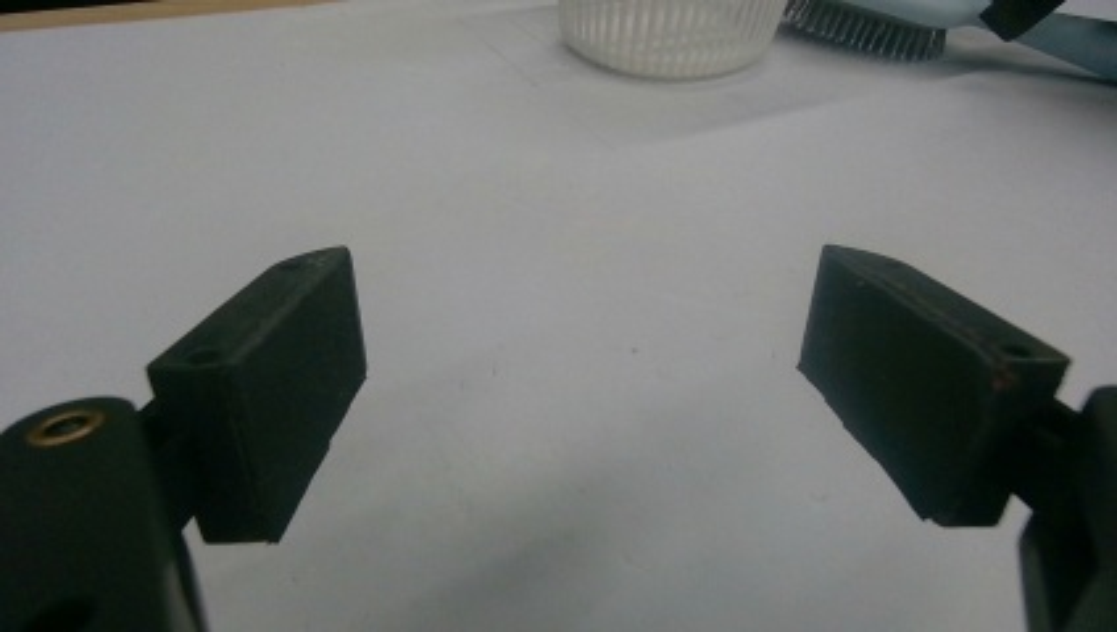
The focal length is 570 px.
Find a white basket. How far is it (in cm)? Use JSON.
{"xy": [654, 38], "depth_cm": 28.6}
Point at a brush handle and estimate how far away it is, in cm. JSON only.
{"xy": [1076, 38], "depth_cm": 32.7}
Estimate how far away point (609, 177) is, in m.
0.238
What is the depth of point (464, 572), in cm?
12.3
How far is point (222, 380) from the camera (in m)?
0.065
